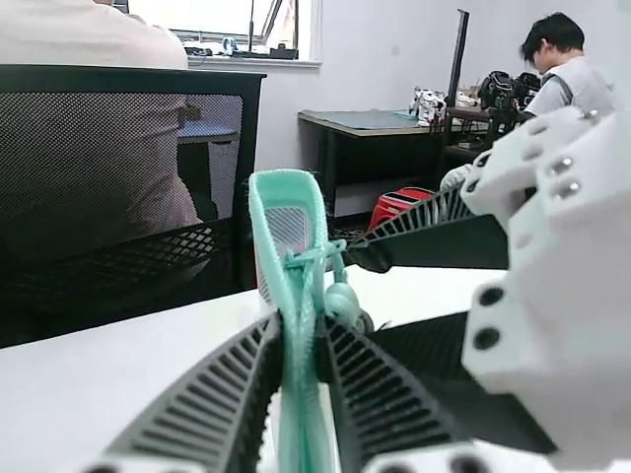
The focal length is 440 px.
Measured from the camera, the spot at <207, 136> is 73 centimetres away.
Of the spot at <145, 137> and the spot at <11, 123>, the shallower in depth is the spot at <11, 123>.
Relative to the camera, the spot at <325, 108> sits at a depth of 236 centimetres.
